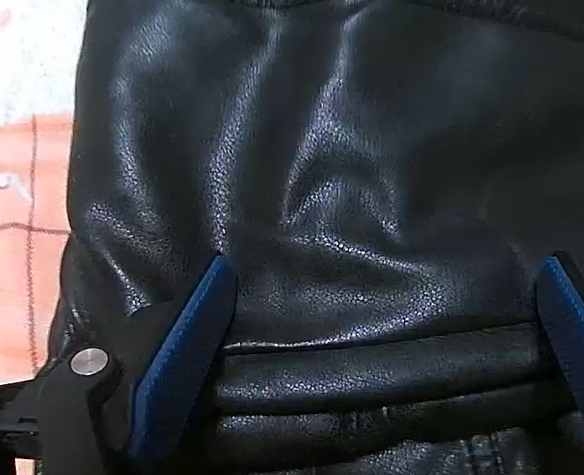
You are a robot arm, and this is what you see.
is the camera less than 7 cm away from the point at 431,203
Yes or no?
No.
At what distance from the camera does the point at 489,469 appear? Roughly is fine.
From the viewpoint of this photo, the point at 489,469 is 11 cm away.
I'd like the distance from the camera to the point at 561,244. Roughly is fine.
The depth of the point at 561,244 is 12 cm.
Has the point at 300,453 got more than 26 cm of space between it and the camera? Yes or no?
No.
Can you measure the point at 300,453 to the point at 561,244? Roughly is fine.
The point at 300,453 and the point at 561,244 sit about 8 cm from each other.
